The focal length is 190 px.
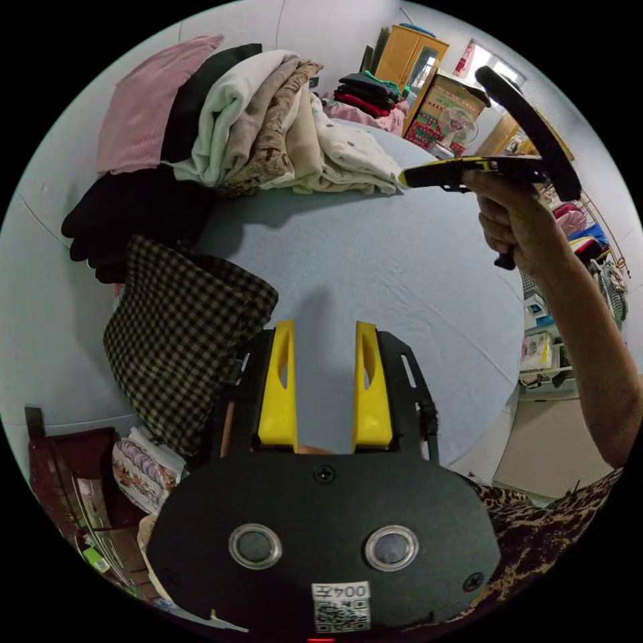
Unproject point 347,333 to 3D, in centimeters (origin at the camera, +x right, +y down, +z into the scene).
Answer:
(4.3, 1.1, 34.8)

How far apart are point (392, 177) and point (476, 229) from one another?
0.38 m

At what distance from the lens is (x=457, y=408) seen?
0.34 m

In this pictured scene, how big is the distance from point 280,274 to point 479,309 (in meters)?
0.51

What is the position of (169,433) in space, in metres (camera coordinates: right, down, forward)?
(-0.238, 0.163, 0.204)

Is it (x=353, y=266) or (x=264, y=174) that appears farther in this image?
(x=353, y=266)

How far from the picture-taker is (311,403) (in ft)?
1.02

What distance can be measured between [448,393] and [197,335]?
0.48m

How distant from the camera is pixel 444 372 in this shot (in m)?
0.35

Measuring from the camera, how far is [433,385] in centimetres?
33.9

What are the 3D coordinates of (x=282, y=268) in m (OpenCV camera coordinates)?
(-0.083, -0.117, 0.359)

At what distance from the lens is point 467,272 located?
0.43 metres

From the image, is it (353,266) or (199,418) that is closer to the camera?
(199,418)

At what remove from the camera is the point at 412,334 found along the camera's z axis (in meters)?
0.36

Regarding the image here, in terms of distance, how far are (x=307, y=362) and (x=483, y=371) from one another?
17.25 inches

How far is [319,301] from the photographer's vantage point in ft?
1.16

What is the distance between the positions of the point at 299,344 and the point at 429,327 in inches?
10.67

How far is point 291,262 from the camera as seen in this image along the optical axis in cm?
36.4

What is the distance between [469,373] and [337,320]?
34.2 cm

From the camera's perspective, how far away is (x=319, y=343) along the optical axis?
336 millimetres
